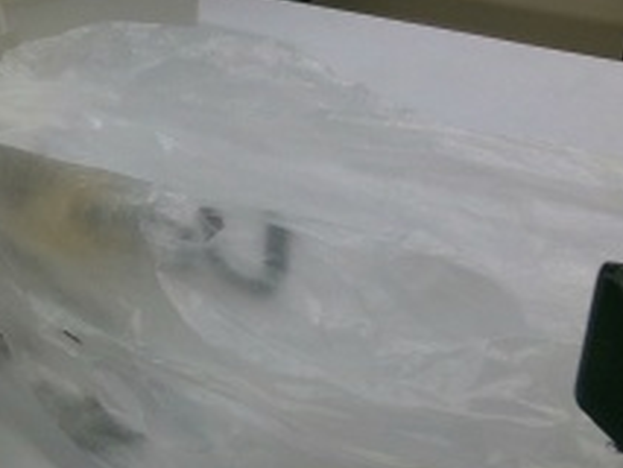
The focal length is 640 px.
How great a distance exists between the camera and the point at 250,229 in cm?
15.8

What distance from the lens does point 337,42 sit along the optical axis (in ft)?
1.734

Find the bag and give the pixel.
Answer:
(296, 288)

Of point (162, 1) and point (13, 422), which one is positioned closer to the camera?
point (13, 422)

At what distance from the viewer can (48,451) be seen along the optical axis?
0.587 feet

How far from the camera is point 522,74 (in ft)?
1.518

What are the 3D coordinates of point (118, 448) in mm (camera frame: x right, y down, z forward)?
(-55, 62, 175)

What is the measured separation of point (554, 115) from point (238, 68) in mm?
207

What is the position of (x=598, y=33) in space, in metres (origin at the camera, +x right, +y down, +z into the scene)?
(0.607, -0.431, 1.477)

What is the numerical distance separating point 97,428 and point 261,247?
0.077m

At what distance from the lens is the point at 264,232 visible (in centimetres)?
15.8

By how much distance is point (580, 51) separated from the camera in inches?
59.50

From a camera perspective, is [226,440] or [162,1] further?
[162,1]

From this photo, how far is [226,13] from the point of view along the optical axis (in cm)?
61.3

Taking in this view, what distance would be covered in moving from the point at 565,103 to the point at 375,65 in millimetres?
132

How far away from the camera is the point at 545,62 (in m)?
0.482

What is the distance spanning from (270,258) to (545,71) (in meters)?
0.371
